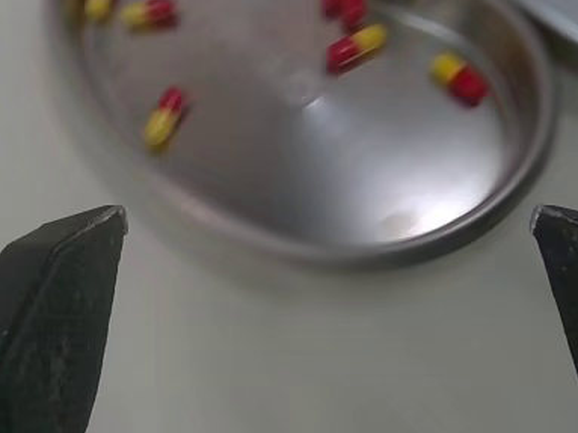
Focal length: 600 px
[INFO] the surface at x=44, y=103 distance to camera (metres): 0.20
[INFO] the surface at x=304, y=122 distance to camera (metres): 0.19
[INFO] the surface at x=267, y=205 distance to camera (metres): 0.18
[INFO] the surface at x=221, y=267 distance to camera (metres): 0.17
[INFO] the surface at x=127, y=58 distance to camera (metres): 0.20
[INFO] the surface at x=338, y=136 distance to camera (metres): 0.19
